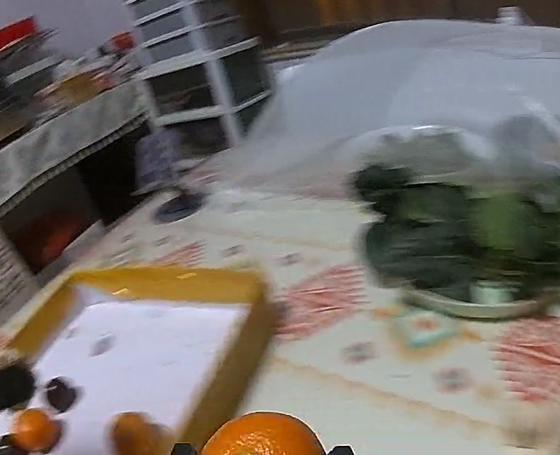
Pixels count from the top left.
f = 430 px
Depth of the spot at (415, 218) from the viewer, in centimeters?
33.4 cm

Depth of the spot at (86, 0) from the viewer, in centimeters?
178.1 cm

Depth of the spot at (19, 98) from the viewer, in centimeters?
124.0 cm

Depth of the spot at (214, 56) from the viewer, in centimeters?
134.9 cm

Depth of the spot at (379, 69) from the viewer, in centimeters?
49.2 cm

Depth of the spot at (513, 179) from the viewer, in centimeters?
35.4 cm

